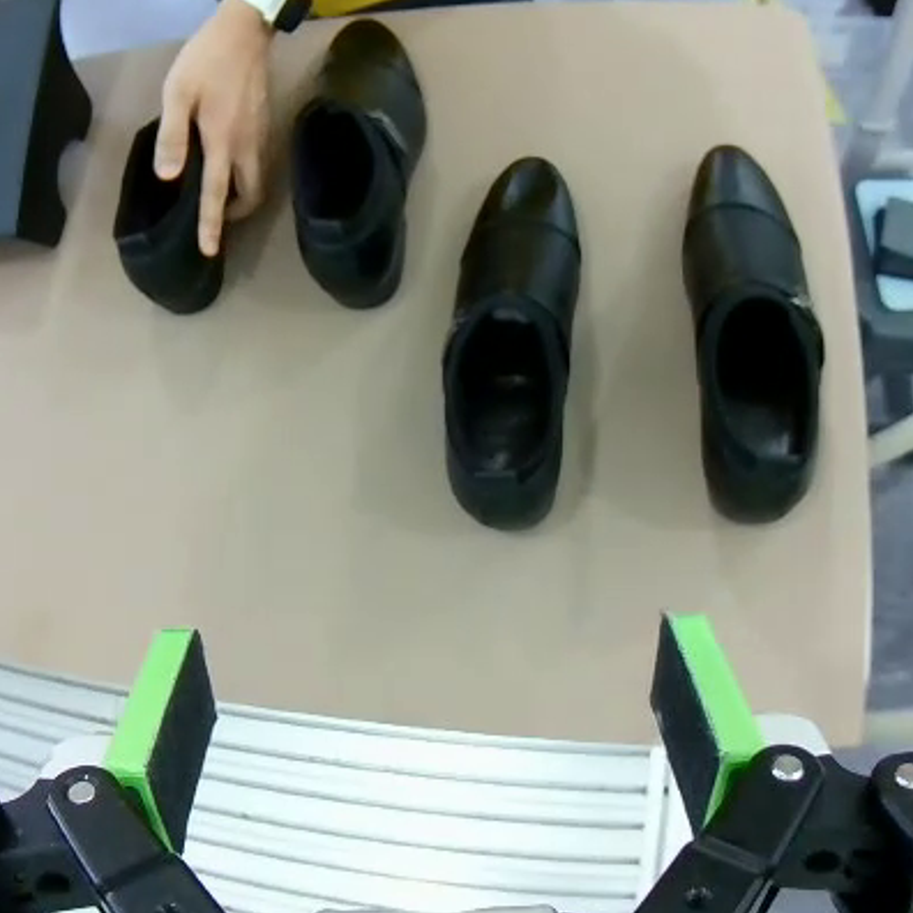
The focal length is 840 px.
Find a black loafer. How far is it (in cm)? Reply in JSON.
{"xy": [508, 340], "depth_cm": 54.5}
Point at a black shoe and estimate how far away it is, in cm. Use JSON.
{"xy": [360, 130], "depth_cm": 59.9}
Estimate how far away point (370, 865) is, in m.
0.62
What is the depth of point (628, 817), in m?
0.59
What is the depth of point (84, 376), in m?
0.66
